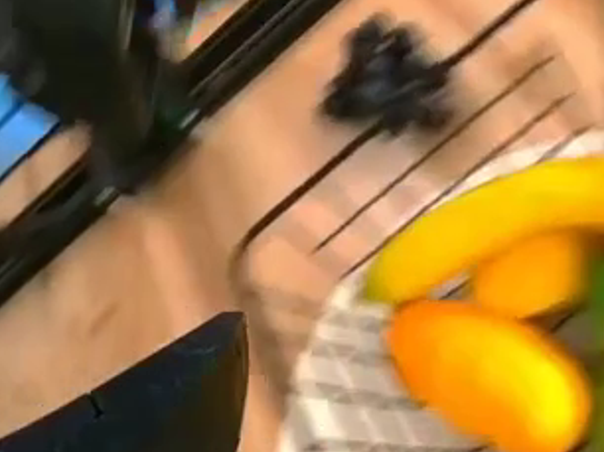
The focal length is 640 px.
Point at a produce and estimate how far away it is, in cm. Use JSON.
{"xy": [458, 403], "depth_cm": 30.2}
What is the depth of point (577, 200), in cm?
31.1
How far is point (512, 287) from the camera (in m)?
0.319
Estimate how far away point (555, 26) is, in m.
0.450
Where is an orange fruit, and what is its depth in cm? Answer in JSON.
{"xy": [490, 374], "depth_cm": 29.9}
